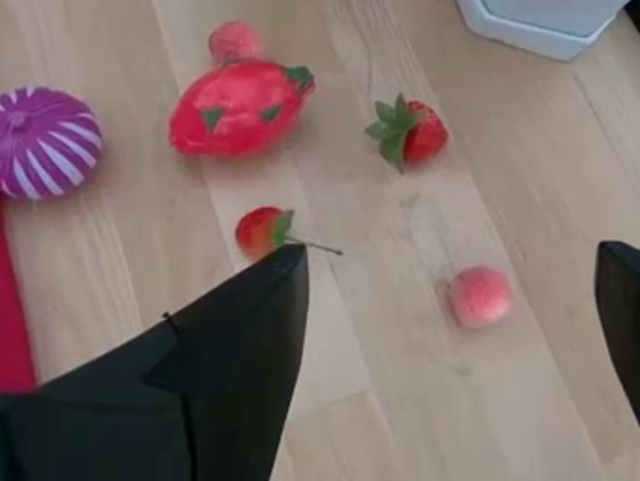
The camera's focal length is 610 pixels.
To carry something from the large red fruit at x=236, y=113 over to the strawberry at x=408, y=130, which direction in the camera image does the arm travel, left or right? Right
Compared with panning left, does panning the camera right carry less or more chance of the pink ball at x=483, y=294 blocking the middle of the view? More
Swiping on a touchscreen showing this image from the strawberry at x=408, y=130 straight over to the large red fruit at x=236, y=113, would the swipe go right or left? Left
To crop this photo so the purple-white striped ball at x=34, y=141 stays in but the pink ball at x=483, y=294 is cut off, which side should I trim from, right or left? Right
